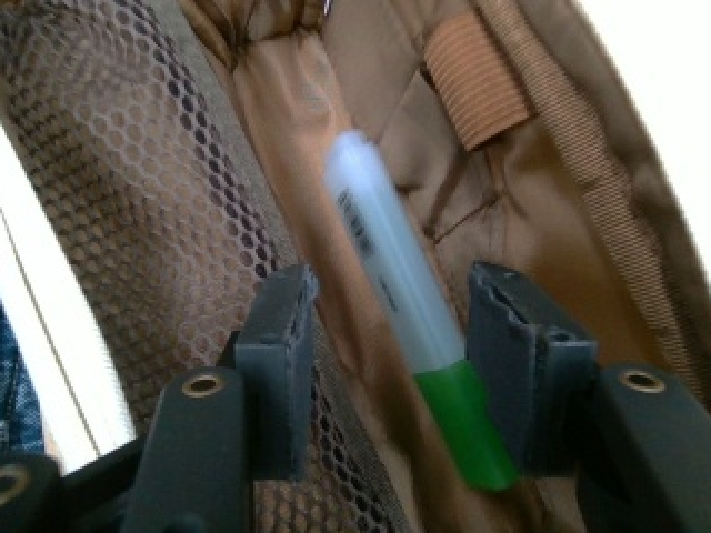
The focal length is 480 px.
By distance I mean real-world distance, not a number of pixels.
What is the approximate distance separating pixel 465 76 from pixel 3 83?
0.094m

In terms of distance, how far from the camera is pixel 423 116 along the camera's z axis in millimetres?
127

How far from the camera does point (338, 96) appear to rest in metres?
0.169

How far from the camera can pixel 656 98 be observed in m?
0.191

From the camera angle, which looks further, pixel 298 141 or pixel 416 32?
pixel 298 141

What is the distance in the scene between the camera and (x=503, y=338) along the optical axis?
81mm

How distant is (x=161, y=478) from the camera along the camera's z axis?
5.1 cm

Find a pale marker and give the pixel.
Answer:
(385, 252)

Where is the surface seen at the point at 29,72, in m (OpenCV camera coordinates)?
(-0.071, -0.043, 0.104)

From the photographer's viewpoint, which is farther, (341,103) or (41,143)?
(341,103)

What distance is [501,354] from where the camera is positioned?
8.2cm

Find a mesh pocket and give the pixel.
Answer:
(123, 209)

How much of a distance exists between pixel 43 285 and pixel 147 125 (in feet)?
0.148

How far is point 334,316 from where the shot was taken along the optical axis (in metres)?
0.168

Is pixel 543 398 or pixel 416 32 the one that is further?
pixel 416 32

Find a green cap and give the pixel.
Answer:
(463, 427)

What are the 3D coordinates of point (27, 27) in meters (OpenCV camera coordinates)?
(-0.074, -0.054, 0.107)

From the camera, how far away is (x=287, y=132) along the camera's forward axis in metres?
0.174

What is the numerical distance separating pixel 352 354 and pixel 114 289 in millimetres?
83

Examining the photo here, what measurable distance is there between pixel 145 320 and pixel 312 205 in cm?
8.2
